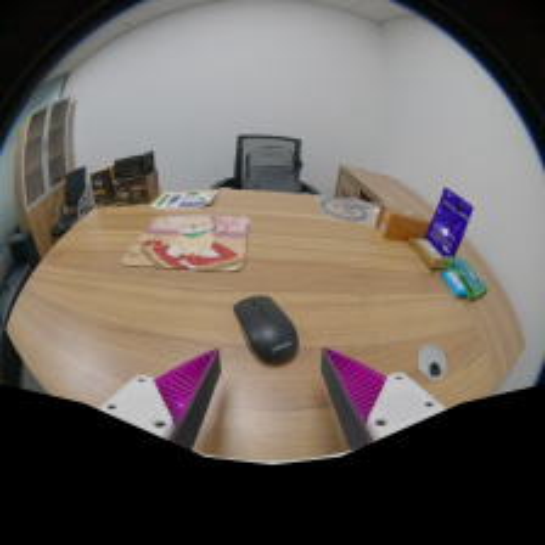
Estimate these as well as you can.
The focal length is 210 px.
[request] Checking: how far is the surface at (147, 234) from my camera right now?
[reply] roughly 0.433 meters
[request] Find the depth of the surface at (412, 263).
[reply] roughly 0.439 meters
[request] Could you figure out which of the surface at (426, 159) and the surface at (171, 278) is farther away?
[reply] the surface at (426, 159)
[request] Is the surface at (327, 446) at a shallower depth than the surface at (319, 171)?
[reply] yes
[request] depth of the surface at (173, 319)
[reply] roughly 0.277 meters
[request] What's the length of the vector from the surface at (412, 263) to the surface at (426, 159)?
[reply] roughly 1.060 meters
